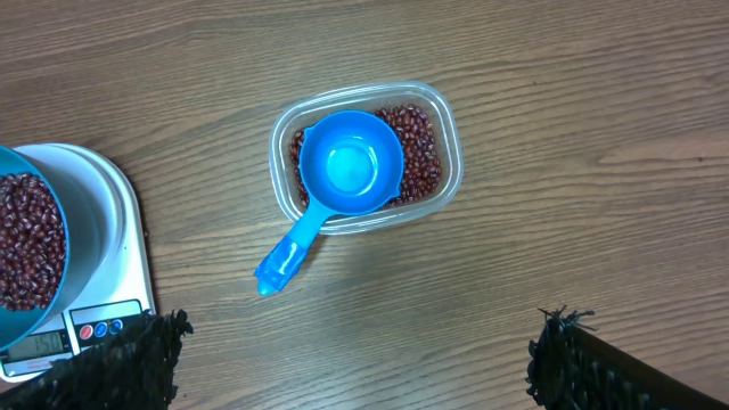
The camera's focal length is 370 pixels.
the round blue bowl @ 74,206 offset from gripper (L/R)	0.229 m to the left
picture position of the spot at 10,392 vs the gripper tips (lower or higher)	lower
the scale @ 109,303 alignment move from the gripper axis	0.244 m to the left / 0.164 m down
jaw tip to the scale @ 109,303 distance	0.360 m
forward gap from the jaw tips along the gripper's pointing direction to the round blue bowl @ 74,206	0.189 m
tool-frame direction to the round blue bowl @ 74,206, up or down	down
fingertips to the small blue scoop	0.252 m
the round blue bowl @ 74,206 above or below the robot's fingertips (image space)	above
